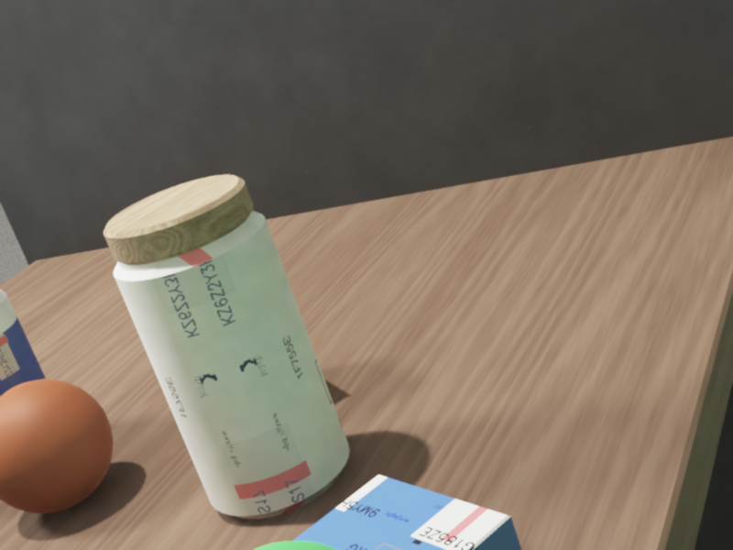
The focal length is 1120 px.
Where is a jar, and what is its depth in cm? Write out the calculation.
Position in the image: (228, 346)
Edges: (166, 190), (294, 509)
Span in pixels = sqrt((294 - 166)^2 + (509 - 190)^2) = 344 px
Real span ≈ 15.0 cm
Distance = focal length * real span / span in pixels = 1120 * 15.0 / 344 = 48.8 cm
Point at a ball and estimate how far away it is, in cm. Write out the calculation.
Position in the image: (51, 445)
Edges: (56, 380), (56, 511)
Span in pixels = 511 - 380 = 131 px
Real span ≈ 6.4 cm
Distance = focal length * real span / span in pixels = 1120 * 6.4 / 131 = 54.7 cm
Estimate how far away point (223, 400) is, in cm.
46.9
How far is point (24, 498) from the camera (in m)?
0.537
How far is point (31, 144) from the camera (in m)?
1.018
